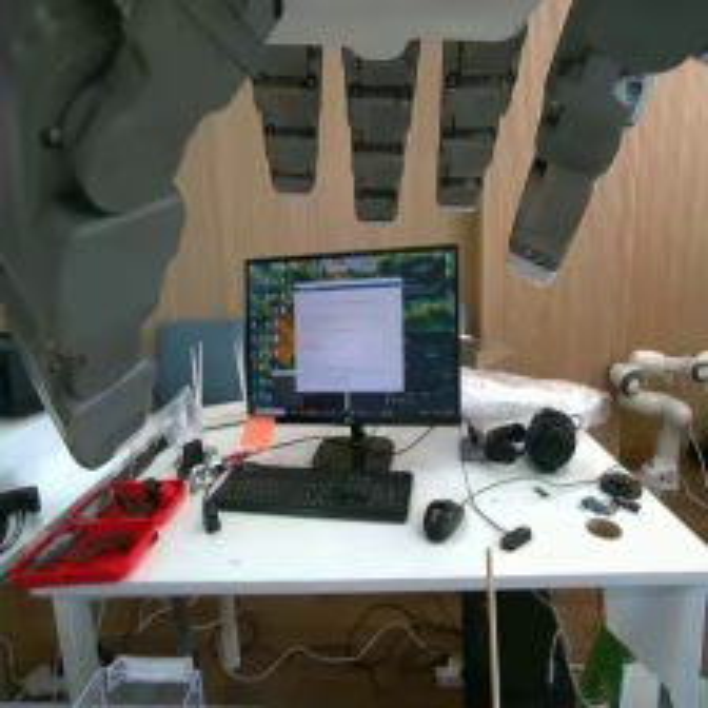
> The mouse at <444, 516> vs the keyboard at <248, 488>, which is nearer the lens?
That would be the mouse.
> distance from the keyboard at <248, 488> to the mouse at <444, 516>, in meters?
About 0.443 m apart.
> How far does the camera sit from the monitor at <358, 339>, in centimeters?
Approximately 106.2 cm.
